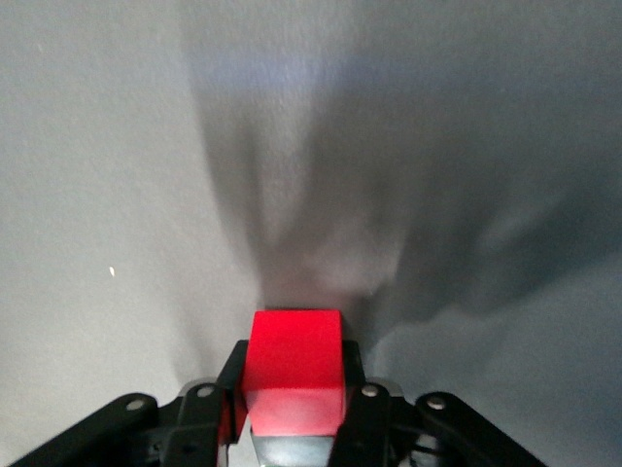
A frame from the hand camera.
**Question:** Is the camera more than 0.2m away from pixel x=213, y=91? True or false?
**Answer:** false

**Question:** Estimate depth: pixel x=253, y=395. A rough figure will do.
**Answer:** 0.13m

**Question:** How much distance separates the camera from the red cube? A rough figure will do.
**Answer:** 0.13m

